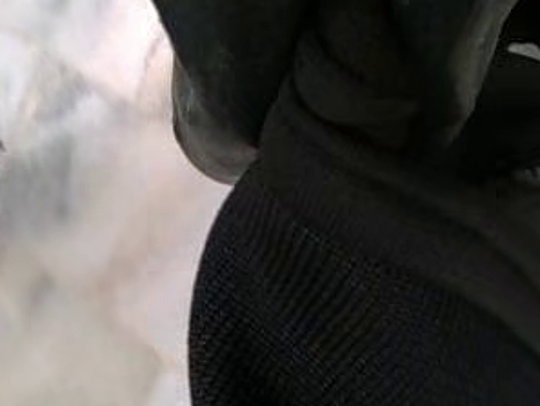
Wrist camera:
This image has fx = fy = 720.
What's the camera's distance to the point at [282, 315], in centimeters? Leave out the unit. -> 8.0
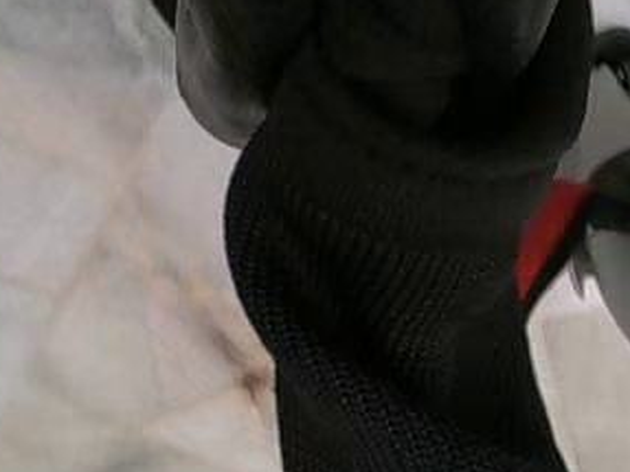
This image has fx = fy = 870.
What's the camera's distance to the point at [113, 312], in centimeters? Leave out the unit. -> 88.5
